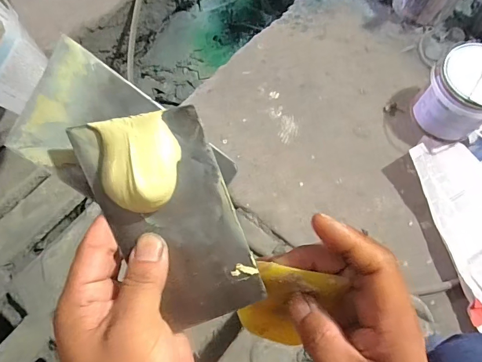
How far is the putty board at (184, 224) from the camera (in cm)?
22.2
